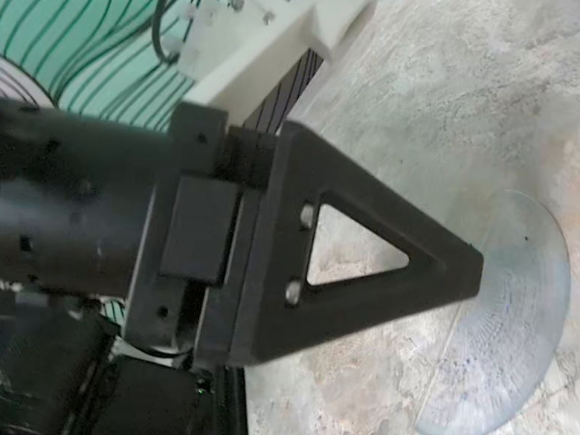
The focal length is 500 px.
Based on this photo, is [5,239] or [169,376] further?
[169,376]

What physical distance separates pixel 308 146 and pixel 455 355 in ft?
0.353

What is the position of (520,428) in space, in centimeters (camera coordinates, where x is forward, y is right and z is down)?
(15.8, 7.8, 6.8)

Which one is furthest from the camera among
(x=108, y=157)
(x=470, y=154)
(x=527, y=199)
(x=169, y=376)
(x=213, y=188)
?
(x=169, y=376)

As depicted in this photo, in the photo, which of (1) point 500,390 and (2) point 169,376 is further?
(2) point 169,376

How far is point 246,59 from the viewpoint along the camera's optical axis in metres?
0.187

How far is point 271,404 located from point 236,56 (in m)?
0.217

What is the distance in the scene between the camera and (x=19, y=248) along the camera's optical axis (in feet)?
0.597

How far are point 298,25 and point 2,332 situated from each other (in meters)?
0.255

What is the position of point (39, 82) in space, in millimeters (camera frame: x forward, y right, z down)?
(629, -243, -132)

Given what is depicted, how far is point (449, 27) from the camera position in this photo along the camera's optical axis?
335 millimetres

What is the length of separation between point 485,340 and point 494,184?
72 mm

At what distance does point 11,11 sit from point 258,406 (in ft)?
1.490

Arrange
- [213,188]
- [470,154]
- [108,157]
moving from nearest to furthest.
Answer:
1. [213,188]
2. [108,157]
3. [470,154]

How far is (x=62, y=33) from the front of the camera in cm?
60.5

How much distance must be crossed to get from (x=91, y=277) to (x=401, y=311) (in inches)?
3.76

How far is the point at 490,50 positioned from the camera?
0.274 meters

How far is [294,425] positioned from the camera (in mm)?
299

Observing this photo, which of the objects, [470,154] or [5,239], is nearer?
[5,239]

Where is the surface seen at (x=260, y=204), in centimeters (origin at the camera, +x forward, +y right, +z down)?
(15.3, -0.6, -0.3)

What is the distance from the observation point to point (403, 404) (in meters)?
0.221

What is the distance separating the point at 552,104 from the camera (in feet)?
0.681

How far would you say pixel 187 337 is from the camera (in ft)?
0.519
